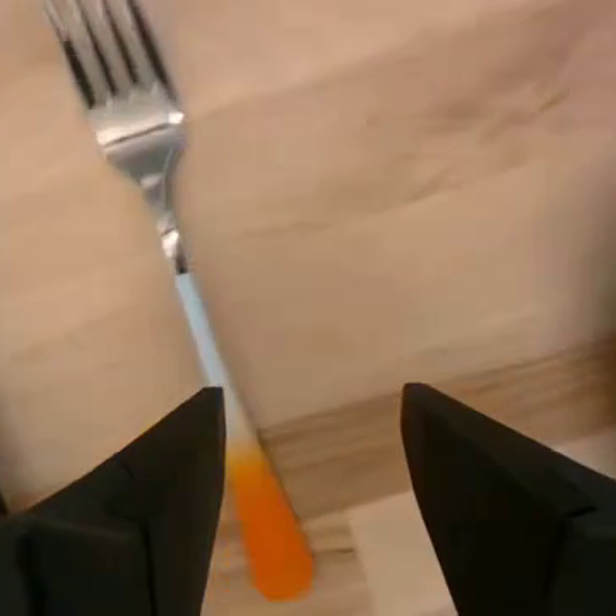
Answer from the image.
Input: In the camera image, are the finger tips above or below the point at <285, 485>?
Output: Above.
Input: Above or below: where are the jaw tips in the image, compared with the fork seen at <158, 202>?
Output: Below.
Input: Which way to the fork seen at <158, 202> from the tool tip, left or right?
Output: Left.
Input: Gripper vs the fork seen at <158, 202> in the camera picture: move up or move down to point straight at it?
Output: Up.
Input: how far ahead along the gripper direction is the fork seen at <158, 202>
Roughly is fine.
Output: 7 cm.
